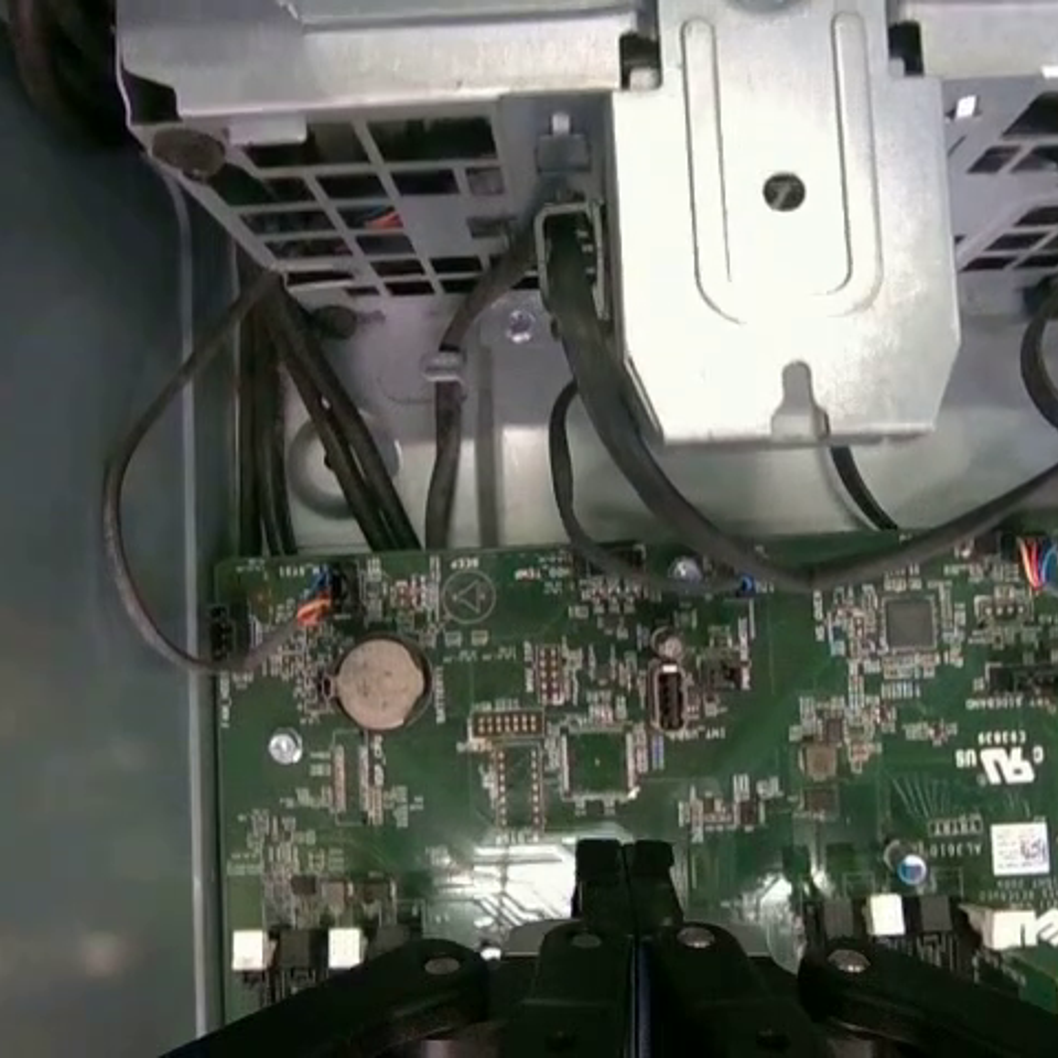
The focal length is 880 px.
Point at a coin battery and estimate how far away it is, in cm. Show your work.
Position in the image: (375, 682)
Edge pixels: (348, 717), (413, 645)
Size in the image = √((413 − 348)² + (717 − 645)²) = 97 px
Actual size ≈ 2.2 cm
Distance = focal length × actual size ÷ size in the image = 880 × 2.2 ÷ 97 = 20.0 cm
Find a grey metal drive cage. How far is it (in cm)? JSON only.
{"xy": [779, 219], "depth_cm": 12.5}
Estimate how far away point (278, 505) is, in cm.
21.9
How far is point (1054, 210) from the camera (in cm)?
17.9
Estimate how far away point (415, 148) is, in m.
0.144
